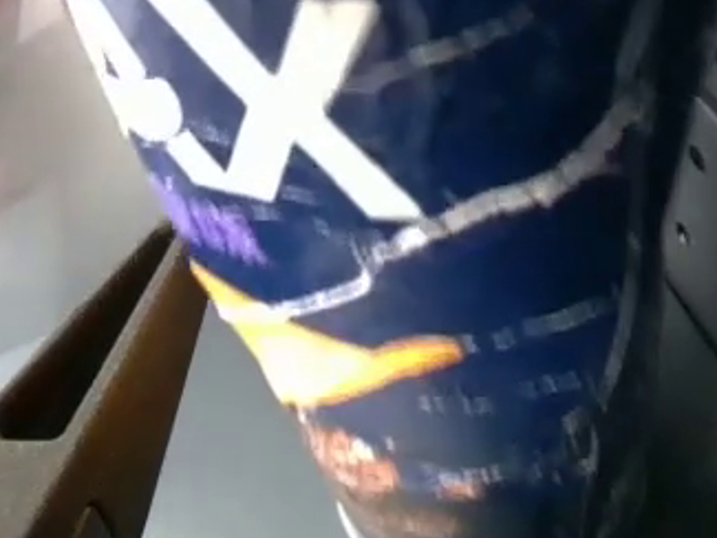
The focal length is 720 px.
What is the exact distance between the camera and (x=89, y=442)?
0.271 feet

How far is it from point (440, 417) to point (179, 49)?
1.82 inches

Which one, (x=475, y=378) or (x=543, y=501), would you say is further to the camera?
(x=543, y=501)

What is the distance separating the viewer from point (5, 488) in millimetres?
76

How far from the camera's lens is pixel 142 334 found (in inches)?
3.75

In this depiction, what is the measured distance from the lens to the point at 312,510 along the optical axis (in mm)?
166

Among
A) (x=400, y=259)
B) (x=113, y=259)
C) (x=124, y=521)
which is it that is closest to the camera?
(x=400, y=259)

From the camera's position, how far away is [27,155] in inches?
10.30

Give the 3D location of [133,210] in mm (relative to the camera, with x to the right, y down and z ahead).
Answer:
(-69, -19, 236)

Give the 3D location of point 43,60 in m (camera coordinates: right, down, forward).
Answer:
(-0.122, -0.082, 0.296)

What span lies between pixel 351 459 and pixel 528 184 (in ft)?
0.163

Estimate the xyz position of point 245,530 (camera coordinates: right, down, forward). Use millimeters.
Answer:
(-24, 58, 167)

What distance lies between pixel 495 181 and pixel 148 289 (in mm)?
63

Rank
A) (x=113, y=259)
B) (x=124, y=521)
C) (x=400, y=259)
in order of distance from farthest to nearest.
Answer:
(x=113, y=259), (x=124, y=521), (x=400, y=259)

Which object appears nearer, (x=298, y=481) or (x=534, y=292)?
(x=534, y=292)

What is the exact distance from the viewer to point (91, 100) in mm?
274

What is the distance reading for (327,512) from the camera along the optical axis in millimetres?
165

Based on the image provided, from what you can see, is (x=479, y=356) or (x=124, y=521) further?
(x=124, y=521)

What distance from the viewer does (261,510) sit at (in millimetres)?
169

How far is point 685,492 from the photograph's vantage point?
0.149 m

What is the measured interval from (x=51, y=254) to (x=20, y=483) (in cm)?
16.7

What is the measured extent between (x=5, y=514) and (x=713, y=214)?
5.32 inches

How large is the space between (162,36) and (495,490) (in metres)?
0.067
